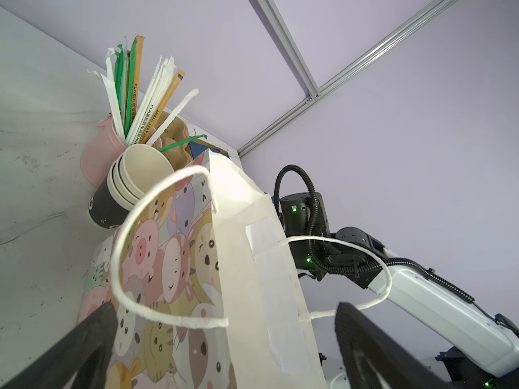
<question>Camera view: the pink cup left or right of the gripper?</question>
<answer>left</answer>
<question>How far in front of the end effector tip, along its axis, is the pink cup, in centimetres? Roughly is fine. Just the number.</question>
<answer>28</answer>
